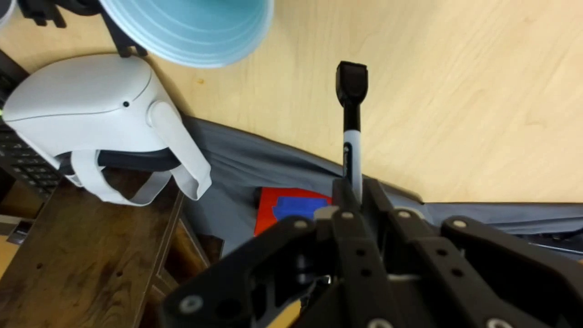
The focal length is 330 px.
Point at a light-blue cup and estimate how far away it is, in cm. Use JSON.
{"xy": [203, 33], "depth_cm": 21.9}
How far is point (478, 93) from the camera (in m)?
0.359
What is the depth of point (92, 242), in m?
0.404
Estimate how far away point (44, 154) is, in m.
0.371
